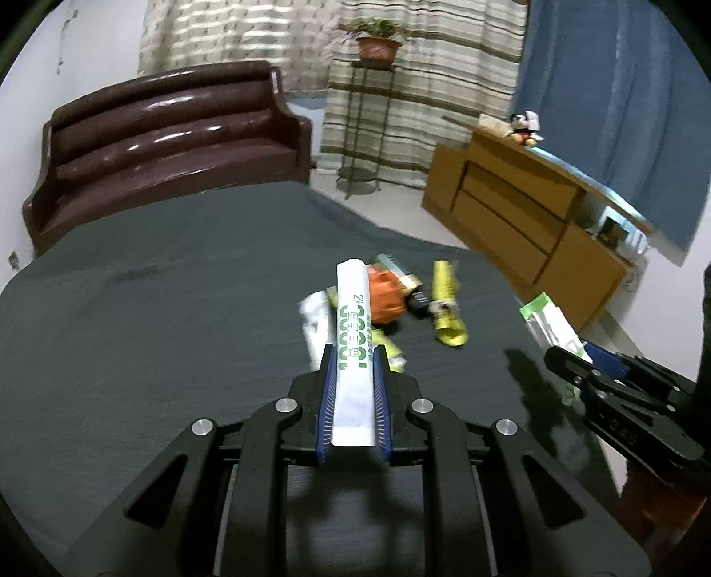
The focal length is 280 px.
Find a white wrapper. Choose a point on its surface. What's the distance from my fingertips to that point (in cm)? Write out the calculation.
Where the fingertips would meet: pixel (357, 359), depth ≈ 13.1 cm
White wrapper: pixel (354, 415), depth ≈ 10.7 cm
Forward = object depth - fingertip depth = 10.7 - 13.1 = -2.4 cm
Right of the fingertips ≈ -0.1 cm
Down from the fingertips ≈ 1.9 cm
Distance = sqrt(forward^2 + right^2 + down^2) = sqrt((-2.4)^2 + (-0.1)^2 + 1.9^2) = 3.1 cm
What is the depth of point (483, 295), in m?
0.278
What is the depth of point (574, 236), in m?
0.855
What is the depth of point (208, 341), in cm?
19.3
